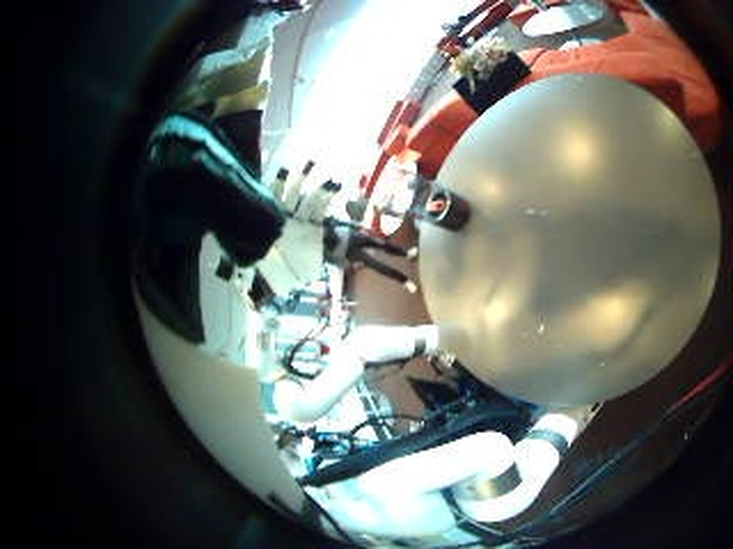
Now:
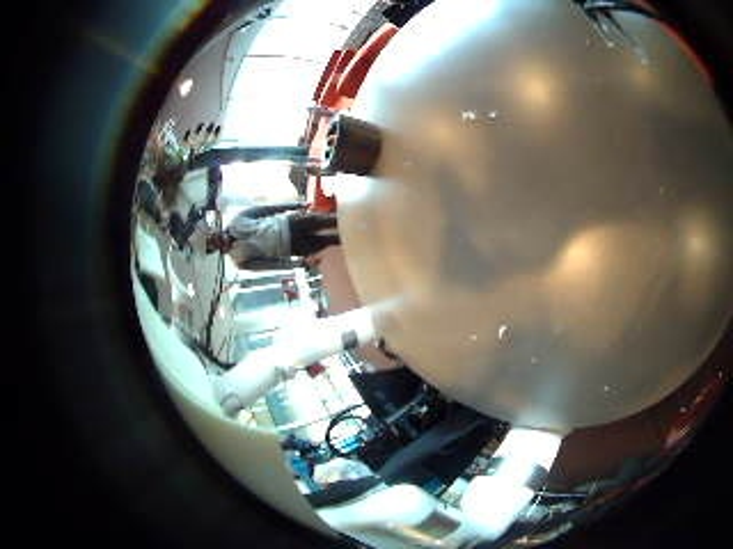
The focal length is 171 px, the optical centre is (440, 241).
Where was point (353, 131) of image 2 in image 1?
[456, 204]
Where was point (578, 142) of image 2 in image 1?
[584, 234]
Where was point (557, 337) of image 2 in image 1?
[572, 331]
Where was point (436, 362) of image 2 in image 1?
[493, 360]
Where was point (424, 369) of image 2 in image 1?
[481, 369]
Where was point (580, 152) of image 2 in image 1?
[584, 239]
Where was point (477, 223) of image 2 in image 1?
[533, 270]
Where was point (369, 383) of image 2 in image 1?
[422, 386]
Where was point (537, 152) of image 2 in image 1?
[565, 238]
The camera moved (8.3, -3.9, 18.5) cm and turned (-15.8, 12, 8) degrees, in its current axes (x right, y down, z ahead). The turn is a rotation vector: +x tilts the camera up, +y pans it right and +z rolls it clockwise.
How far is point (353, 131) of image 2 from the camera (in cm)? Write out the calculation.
In image 1: (456, 204)
Lens distortion: too large to triangulate
Estimated depth ≈ 25.9 cm
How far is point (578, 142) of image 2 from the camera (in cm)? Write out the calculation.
In image 1: (584, 234)
Lens distortion: too large to triangulate
Estimated depth ≈ 10.9 cm
